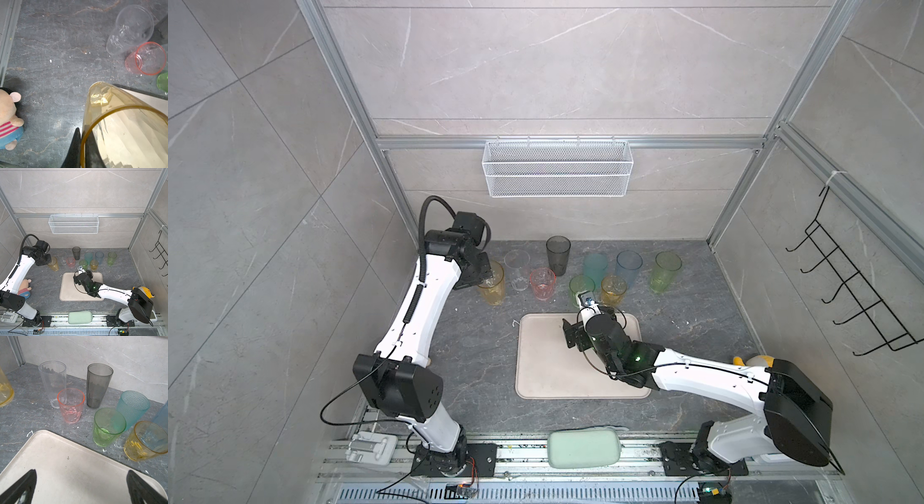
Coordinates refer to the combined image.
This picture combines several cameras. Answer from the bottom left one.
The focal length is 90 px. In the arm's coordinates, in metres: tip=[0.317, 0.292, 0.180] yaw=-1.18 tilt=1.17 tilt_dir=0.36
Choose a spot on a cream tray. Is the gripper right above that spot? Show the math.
Cream tray: pixel (62, 467)
Where the gripper would land: (77, 492)
Error right in the picture ≈ -0.044 m
Error up in the picture ≈ 0.052 m
Picture right, in the arm's axes = (cos(yaw), sin(yaw)) = (cos(-1.18), sin(-1.18)) = (0.381, -0.925)
Picture up, in the arm's axes = (-sin(yaw), cos(yaw)) = (0.925, 0.381)
Move = error right * picture right + error up * picture up = -0.044 * (0.381, -0.925) + 0.052 * (0.925, 0.381) = (0.031, 0.061) m
Target = tip + move = (0.317, 0.292) + (0.031, 0.061) = (0.348, 0.353) m
Distance to move = sqrt(0.031^2 + 0.061^2) = 0.068 m
Lined up (within 0.02 m)? 0.068 >= 0.02, so no
